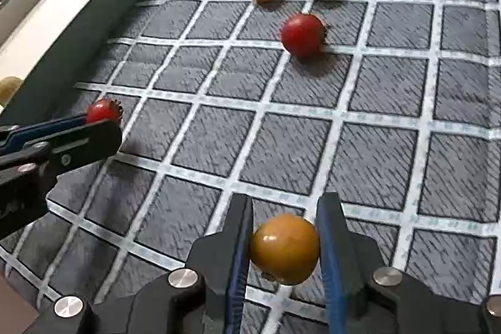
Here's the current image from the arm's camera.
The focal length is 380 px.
breadth of the red tomato near (303, 33)	22 millimeters
